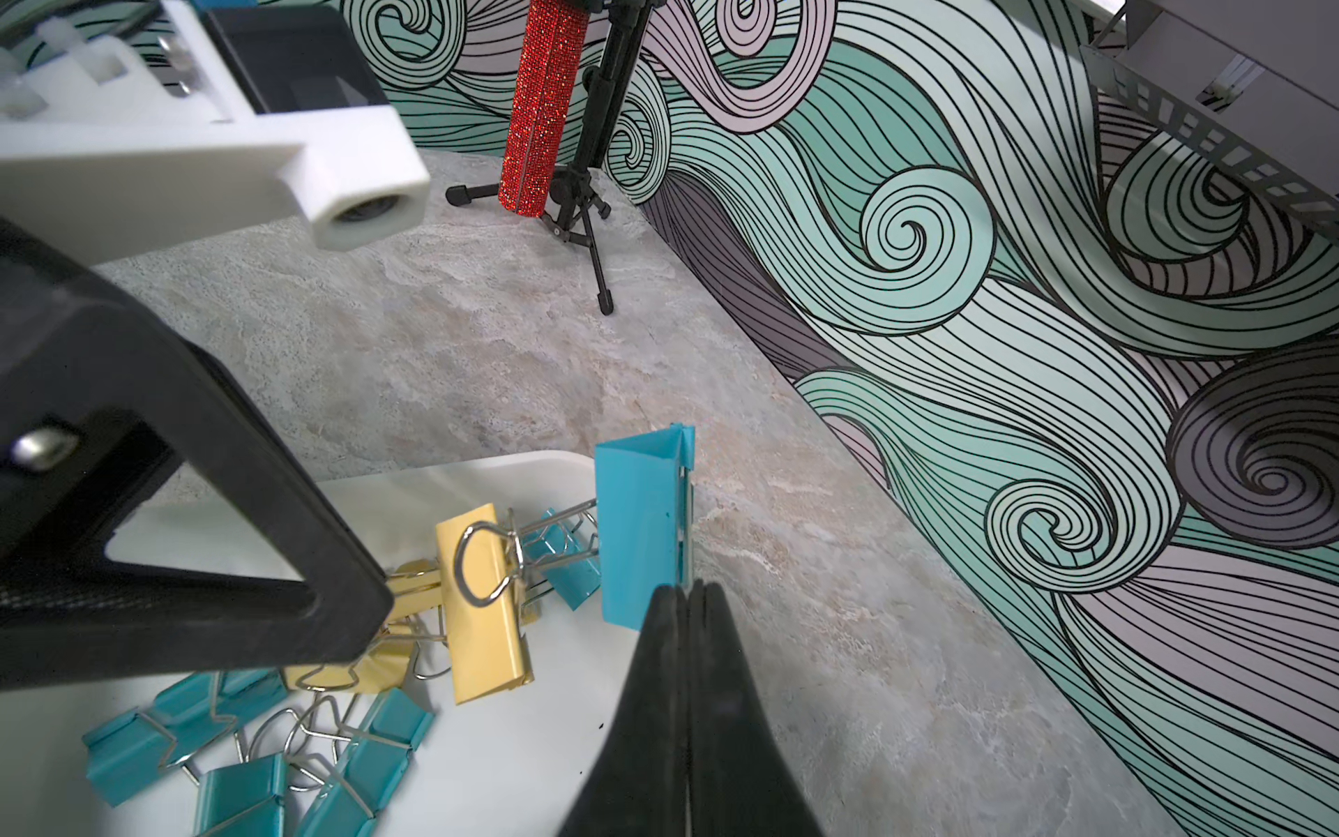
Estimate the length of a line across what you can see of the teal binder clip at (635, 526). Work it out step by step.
Actual span ≈ 2.6 cm
Opposite edges: (599, 526), (690, 526)
Span in pixels = 690 − 599 = 91 px
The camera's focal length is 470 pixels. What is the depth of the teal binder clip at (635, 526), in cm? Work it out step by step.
Distance = focal length × actual span ÷ span in pixels = 470 × 2.6 ÷ 91 = 13.4 cm
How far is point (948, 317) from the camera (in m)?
0.463
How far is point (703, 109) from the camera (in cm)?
61.0
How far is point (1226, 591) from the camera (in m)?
0.369
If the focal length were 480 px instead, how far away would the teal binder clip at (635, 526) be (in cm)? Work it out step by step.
Distance = focal length × actual span ÷ span in pixels = 480 × 2.6 ÷ 91 = 13.7 cm
